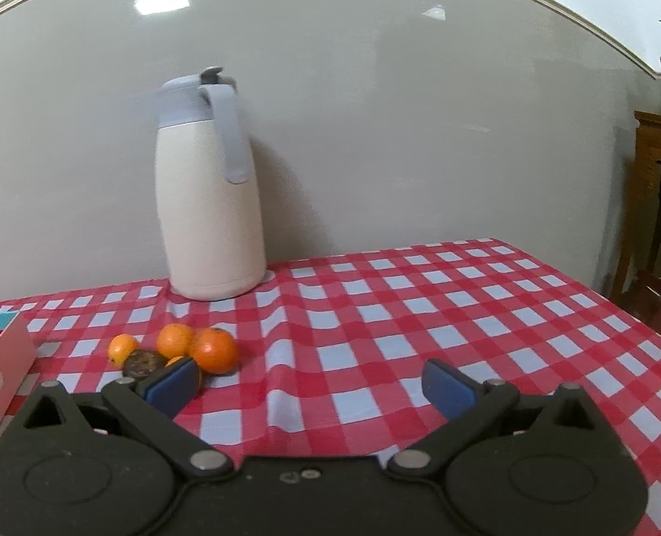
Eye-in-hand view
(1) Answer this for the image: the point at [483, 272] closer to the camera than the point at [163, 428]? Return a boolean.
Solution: false
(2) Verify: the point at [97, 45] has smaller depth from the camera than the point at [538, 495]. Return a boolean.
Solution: false
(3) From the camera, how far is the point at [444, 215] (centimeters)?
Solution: Looks like 58.3 centimeters.
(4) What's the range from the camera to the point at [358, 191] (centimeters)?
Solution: The point at [358, 191] sits about 53.0 centimeters away.
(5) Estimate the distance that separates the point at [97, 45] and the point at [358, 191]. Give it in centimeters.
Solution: Around 48.1 centimeters, point to point.
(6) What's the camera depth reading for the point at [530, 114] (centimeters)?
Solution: Roughly 55.4 centimeters.
